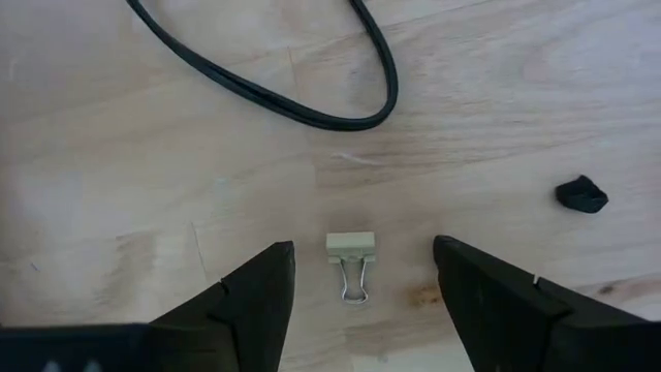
- the dark scrap located at column 581, row 193 camera depth: 0.101 m.
- true width of the dark scrap located at column 581, row 193: 0.013 m.
- depth of the wooden table located at column 496, row 93: 0.102 m.
- the dark scrap located at column 581, row 193–the wooden table located at column 496, row 93 distance: 0.040 m.
- the small pale binder clip located at column 351, row 262 z-depth: 0.115 m.
